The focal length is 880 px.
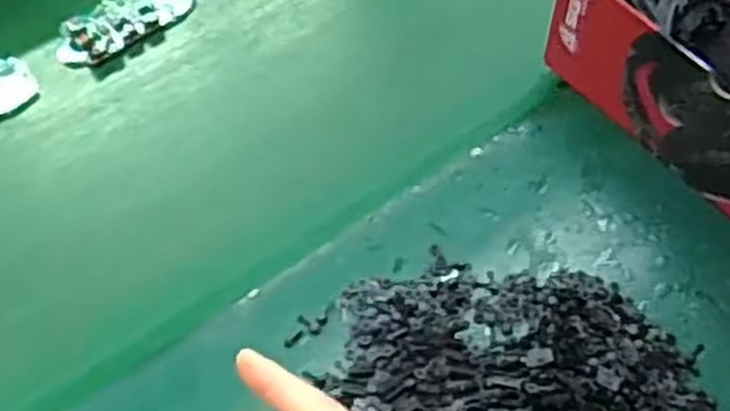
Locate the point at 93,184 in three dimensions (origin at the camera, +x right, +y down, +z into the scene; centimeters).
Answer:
(-16.8, -1.3, 55.6)

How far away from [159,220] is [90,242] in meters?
0.042

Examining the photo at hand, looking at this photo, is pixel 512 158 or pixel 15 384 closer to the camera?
pixel 15 384

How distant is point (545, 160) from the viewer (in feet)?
1.782

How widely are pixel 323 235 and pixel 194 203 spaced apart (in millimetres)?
85

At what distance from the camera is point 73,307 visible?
1.662 feet

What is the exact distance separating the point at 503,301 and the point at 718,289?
0.124 metres

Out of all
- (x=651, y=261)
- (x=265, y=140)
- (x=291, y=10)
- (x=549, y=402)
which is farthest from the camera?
(x=291, y=10)

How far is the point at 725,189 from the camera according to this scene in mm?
504

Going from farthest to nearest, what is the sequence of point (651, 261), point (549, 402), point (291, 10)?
1. point (291, 10)
2. point (651, 261)
3. point (549, 402)

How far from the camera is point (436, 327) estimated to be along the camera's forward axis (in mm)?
476

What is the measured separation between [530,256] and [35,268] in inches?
11.36

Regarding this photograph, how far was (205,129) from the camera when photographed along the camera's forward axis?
0.578 metres

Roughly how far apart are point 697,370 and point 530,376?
0.093 metres

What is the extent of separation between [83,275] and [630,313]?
313 millimetres

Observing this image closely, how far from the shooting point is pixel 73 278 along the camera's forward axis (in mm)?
517

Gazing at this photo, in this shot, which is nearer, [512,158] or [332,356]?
[332,356]

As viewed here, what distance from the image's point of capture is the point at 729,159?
492mm

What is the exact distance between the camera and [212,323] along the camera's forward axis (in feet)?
1.624

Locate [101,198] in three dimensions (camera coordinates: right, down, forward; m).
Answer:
(-0.161, -0.004, 0.549)

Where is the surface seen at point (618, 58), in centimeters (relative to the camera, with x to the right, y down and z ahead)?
(15.0, -8.6, 51.4)

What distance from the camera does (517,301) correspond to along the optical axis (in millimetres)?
489
